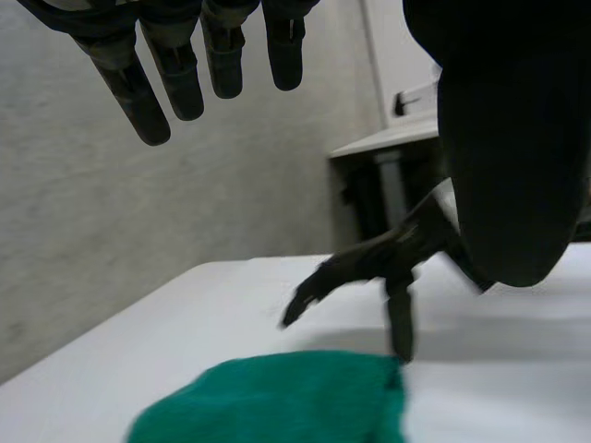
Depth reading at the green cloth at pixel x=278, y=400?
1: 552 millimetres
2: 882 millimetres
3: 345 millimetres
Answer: 3
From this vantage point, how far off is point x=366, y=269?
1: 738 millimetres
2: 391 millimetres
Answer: 2
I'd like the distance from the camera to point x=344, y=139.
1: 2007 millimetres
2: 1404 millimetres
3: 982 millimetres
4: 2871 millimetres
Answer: 1
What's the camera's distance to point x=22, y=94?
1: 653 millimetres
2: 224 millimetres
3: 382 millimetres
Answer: 1
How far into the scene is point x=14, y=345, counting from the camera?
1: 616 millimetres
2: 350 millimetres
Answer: 1
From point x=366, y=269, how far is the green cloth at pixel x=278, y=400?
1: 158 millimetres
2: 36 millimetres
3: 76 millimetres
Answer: 1
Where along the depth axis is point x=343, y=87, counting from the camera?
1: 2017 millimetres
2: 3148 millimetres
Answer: 1
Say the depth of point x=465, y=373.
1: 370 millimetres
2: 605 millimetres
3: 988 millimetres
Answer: 1
